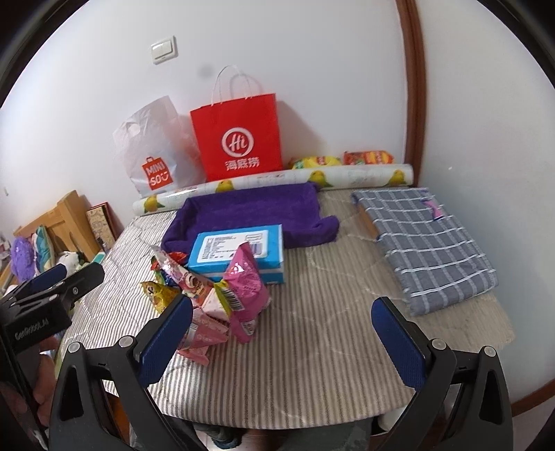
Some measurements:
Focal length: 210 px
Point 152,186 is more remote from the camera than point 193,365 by 32 cm.
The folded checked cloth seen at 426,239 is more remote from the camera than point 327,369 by 12 cm.
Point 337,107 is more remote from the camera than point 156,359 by 51 cm.
